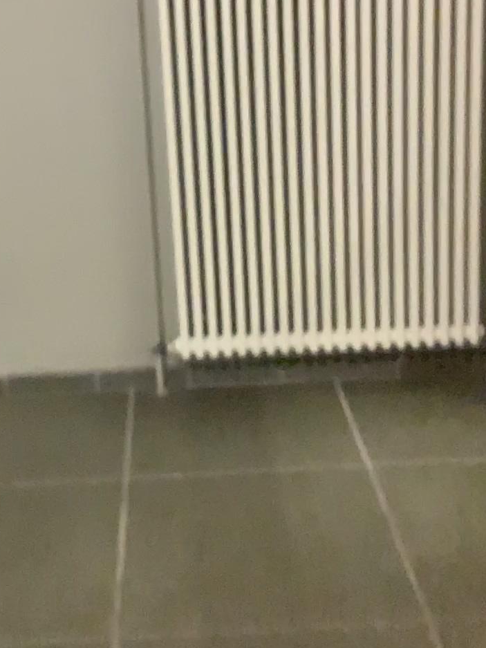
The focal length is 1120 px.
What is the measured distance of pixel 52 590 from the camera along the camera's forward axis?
2.61 metres

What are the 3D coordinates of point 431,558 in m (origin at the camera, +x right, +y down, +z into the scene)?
(0.43, 0.54, 2.70)

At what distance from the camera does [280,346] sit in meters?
3.65

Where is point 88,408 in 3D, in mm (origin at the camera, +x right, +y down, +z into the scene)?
(-498, 271, 3601)

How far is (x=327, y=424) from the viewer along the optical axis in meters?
3.43

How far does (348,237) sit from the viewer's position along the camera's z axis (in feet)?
11.5

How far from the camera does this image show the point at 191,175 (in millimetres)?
3430

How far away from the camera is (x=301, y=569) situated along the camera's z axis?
2675 millimetres

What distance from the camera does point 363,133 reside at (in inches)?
134

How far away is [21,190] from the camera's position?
3.50m

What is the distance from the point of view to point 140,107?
3.44m
